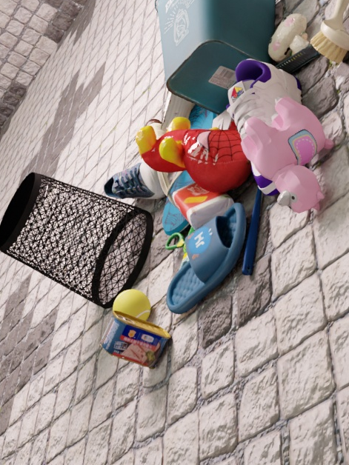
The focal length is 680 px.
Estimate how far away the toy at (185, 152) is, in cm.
111.6
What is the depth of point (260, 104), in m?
0.98
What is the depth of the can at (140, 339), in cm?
107.5
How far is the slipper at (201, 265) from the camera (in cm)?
104.4
